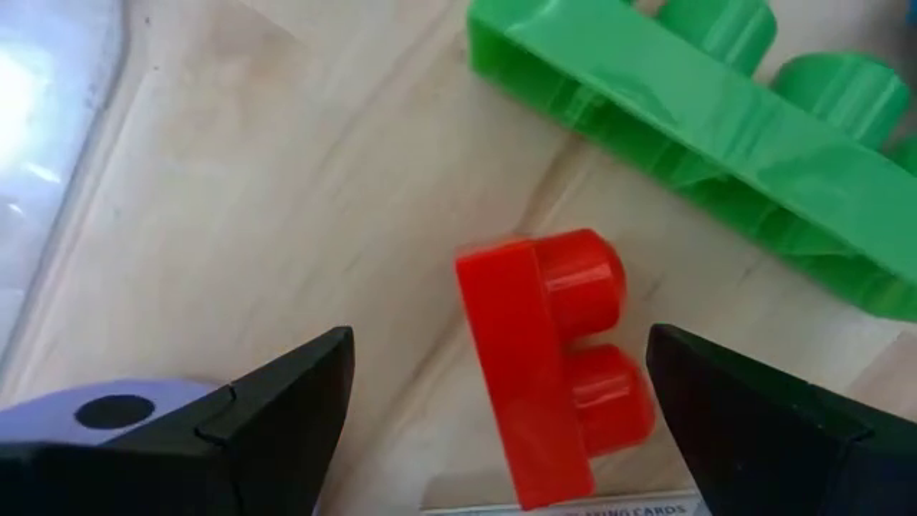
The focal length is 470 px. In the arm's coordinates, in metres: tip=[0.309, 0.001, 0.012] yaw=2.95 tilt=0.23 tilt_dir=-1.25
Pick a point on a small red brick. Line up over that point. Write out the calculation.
Small red brick: at (552, 360)
Where the gripper would land: (505, 343)
Gap right in the picture ≈ 0.011 m
Gap up in the picture ≈ -0.003 m
Picture right, in the arm's axes = (cos(yaw), sin(yaw)) = (cos(2.95), sin(2.95)) = (-0.982, 0.190)
Picture up, in the arm's axes = (-sin(yaw), cos(yaw)) = (-0.190, -0.982)
Move = gap right × picture right + gap up × picture up = 0.011 × (-0.982, 0.190) + (-0.003) × (-0.190, -0.982) = (-0.010, 0.005) m
Target = tip + move = (0.309, 0.001) + (-0.010, 0.005) = (0.299, 0.006) m
Length of the move = √((-0.010)² + 0.005²) = 0.011 m
Lined up before moving (within 0.02 m)? 0.011 < 0.02, so yes
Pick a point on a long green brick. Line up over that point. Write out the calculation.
Long green brick: at (718, 129)
Where the gripper would land: (505, 343)
Gap right in the picture ≈ 0.043 m
Gap up in the picture ≈ 0.047 m
Picture right, in the arm's axes = (cos(yaw), sin(yaw)) = (cos(2.95), sin(2.95)) = (-0.982, 0.190)
Picture up, in the arm's axes = (-sin(yaw), cos(yaw)) = (-0.190, -0.982)
Move = gap right × picture right + gap up × picture up = 0.043 × (-0.982, 0.190) + 0.047 × (-0.190, -0.982) = (-0.051, -0.038) m
Target = tip + move = (0.309, 0.001) + (-0.051, -0.038) = (0.258, -0.037) m
Length of the move = √((-0.051)² + (-0.038)²) = 0.064 m
Lined up before moving (within 0.02 m)? 0.064 ≥ 0.02, so no
